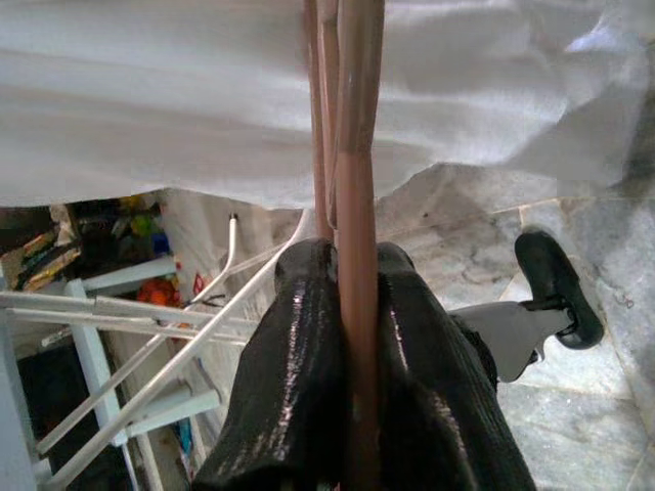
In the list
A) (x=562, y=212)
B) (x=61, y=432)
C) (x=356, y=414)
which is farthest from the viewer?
(x=562, y=212)

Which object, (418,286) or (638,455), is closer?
(418,286)

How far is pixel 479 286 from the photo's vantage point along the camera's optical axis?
2.449ft

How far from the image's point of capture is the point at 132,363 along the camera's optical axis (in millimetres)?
775

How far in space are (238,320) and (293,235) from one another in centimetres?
37.8

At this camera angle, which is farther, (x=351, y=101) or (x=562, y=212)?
(x=562, y=212)

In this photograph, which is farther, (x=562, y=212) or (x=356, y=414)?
(x=562, y=212)

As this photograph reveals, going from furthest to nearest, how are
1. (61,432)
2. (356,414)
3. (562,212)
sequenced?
(562,212) > (61,432) > (356,414)

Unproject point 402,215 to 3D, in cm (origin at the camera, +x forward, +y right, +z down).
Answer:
(83.7, 15.0, -5.7)

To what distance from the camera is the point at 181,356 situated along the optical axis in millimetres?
745

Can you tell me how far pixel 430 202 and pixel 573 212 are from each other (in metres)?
0.246

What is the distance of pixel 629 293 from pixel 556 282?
9.1cm

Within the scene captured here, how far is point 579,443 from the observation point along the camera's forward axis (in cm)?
67.8

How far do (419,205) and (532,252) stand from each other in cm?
23.5

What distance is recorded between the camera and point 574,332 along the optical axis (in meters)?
0.610

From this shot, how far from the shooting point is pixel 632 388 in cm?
60.1

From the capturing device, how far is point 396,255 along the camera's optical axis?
77 mm

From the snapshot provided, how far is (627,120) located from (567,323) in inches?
11.35

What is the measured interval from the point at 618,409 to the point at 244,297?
2.138ft

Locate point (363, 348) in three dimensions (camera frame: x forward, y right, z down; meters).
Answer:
(0.062, 0.005, 0.016)

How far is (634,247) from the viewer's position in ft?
1.837

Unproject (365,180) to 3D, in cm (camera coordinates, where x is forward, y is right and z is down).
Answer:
(6.5, 0.6, -1.0)

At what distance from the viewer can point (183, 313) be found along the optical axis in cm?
79.2
